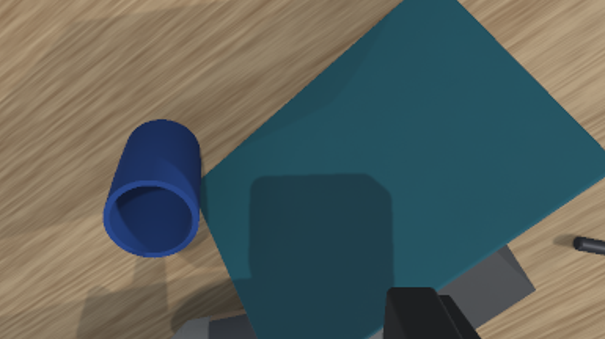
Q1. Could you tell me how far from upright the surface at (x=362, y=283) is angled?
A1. 32 deg

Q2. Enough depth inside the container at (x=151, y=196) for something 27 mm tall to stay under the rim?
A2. yes

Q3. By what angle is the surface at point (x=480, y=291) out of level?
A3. 0 deg

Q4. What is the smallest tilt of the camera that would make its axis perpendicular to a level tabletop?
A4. 33 deg

